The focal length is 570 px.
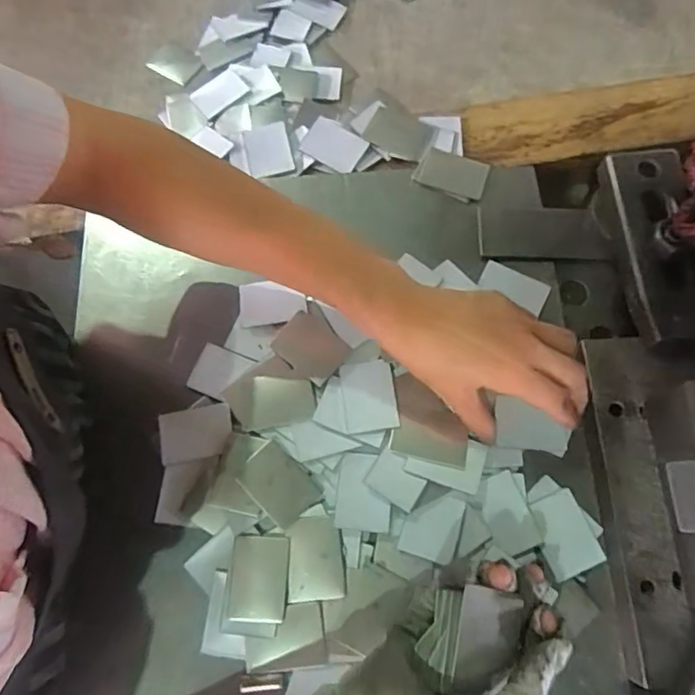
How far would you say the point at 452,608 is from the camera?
299 millimetres

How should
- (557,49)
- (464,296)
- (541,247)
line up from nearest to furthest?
(464,296) → (541,247) → (557,49)

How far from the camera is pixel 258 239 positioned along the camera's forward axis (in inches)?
12.46

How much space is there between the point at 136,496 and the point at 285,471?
0.321ft

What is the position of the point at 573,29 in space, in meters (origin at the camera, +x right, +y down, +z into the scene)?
(0.215, -0.303, 0.545)

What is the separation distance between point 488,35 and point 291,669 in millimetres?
562

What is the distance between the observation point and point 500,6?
560 millimetres

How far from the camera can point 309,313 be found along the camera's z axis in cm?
39.8

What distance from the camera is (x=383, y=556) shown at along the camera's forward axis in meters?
0.35

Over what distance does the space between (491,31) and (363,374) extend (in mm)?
387

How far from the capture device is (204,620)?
351mm

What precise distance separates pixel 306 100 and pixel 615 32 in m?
0.30

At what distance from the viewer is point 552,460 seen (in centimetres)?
37.0

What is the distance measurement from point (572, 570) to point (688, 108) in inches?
14.66

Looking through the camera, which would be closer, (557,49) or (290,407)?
(290,407)

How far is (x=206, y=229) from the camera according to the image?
314 millimetres

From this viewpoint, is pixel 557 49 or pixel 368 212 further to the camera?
pixel 557 49

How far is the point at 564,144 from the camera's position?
1.491 ft

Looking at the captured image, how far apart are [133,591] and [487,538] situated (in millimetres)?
222

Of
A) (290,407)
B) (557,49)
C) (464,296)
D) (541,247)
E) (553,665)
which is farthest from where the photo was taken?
(557,49)

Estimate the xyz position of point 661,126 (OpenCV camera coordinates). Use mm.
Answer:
(251, -177, 457)

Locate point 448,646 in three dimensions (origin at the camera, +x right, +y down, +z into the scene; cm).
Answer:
(5.2, 15.3, 29.2)
